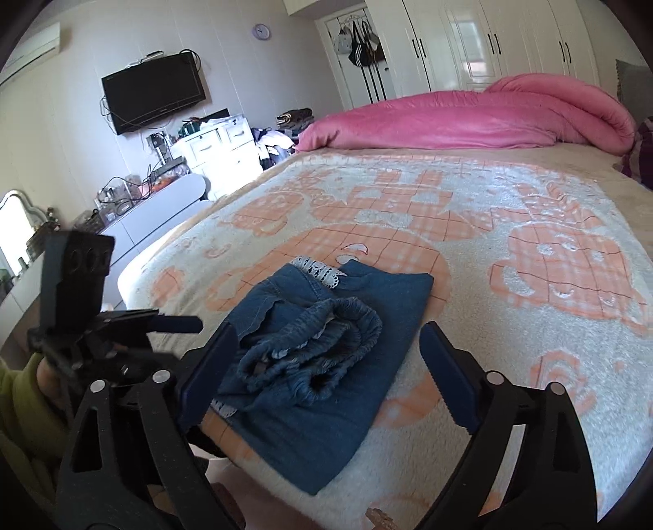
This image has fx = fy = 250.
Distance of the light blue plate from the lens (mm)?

not in frame

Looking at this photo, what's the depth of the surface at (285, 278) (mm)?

288 mm

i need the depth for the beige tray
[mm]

no beige tray visible

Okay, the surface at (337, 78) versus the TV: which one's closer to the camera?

the TV

